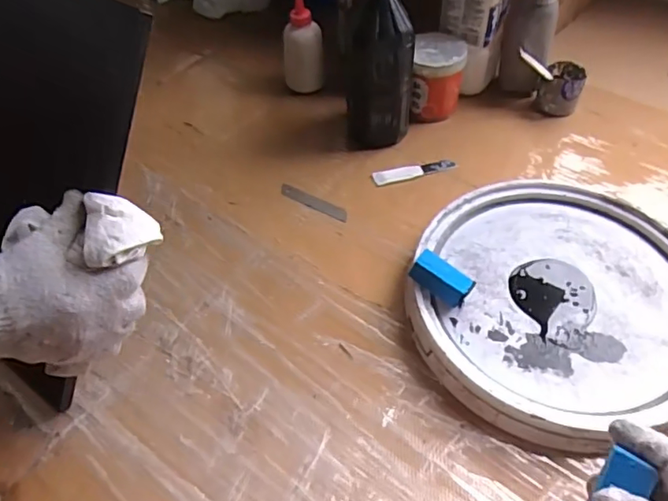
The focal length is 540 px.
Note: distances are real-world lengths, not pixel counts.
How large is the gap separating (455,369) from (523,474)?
10.1 centimetres

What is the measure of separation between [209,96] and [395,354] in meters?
0.513

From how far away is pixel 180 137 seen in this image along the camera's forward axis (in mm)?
763

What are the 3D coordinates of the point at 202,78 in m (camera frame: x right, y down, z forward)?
(-0.208, -0.271, 0.854)

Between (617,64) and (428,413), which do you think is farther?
(617,64)

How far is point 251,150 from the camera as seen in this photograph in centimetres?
75.3

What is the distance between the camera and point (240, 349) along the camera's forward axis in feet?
1.775

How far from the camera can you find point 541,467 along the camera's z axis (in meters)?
0.462

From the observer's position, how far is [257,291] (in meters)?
0.584

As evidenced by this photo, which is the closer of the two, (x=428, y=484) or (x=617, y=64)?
(x=428, y=484)

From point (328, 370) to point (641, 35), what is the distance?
0.813 meters

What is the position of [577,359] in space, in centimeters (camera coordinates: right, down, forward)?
(22.5, 10.1, 50.1)

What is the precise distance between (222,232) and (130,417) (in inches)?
9.23

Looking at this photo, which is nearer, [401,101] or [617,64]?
[401,101]

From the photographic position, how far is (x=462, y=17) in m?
0.726

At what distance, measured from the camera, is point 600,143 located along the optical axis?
0.737 meters

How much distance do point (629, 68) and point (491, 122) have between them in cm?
27.3

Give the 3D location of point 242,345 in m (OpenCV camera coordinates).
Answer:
(-0.092, 0.095, 0.543)

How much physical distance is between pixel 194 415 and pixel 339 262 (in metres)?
0.222

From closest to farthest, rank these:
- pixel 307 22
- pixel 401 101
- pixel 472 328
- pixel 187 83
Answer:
pixel 472 328 → pixel 401 101 → pixel 307 22 → pixel 187 83

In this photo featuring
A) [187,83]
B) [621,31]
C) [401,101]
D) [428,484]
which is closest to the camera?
[428,484]

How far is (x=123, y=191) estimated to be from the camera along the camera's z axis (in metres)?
0.671

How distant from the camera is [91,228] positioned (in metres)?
0.407
